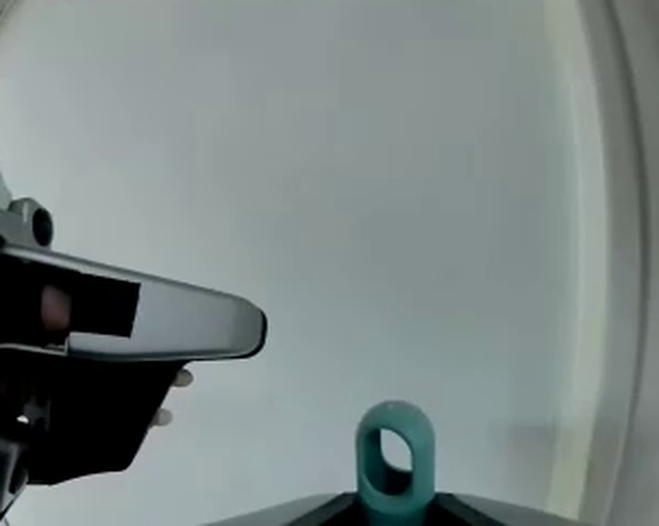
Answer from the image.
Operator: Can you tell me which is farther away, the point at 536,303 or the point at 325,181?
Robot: the point at 325,181
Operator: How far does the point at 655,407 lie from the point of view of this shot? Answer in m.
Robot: 0.116 m
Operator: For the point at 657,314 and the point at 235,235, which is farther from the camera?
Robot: the point at 235,235
